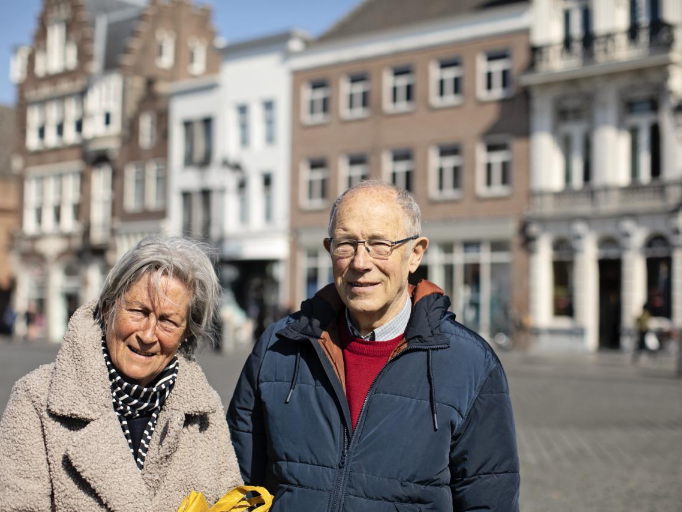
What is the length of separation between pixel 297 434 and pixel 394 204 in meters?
0.84

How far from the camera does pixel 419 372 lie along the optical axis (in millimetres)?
3072

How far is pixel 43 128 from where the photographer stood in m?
49.6

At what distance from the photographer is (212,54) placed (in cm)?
5019

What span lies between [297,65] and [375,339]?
118ft

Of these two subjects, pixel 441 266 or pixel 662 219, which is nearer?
pixel 662 219

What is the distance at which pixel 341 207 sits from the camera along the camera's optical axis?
3174mm

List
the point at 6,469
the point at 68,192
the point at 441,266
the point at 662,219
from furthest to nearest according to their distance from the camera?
the point at 68,192 → the point at 441,266 → the point at 662,219 → the point at 6,469

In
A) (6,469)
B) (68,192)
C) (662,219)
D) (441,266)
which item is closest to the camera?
(6,469)

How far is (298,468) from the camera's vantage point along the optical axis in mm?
3078

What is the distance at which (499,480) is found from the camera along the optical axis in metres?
3.05

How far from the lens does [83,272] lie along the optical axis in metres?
46.1

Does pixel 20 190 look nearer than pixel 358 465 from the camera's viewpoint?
No

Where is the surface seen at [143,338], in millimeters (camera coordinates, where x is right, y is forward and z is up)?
(-614, 2890, -257)

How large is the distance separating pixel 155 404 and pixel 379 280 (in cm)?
84

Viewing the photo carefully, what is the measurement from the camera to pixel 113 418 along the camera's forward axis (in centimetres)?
277

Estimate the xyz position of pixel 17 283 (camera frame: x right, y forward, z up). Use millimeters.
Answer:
(-17018, 48994, -1450)

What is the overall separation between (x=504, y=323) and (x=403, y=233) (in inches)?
1134

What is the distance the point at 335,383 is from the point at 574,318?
2804 centimetres

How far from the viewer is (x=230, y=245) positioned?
4011cm

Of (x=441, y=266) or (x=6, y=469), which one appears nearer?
(x=6, y=469)

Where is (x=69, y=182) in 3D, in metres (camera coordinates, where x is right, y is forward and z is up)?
(-13.95, 47.84, 3.76)

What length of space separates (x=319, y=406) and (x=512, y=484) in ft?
2.26
